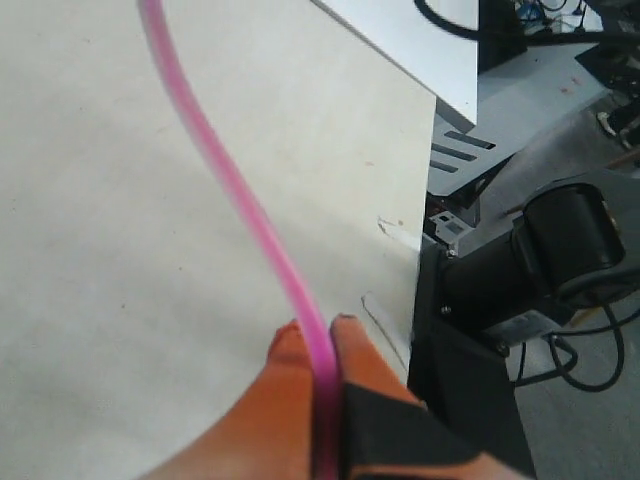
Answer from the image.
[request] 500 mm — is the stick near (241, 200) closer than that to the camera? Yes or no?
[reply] yes
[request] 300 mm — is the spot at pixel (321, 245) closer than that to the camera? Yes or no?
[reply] no
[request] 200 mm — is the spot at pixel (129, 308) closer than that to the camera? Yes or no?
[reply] no
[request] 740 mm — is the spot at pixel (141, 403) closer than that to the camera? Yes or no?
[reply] yes
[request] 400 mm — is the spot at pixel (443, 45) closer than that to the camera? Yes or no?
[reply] no
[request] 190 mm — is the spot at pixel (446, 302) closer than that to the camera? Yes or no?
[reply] no
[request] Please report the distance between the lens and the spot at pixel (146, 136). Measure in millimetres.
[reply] about 399 mm
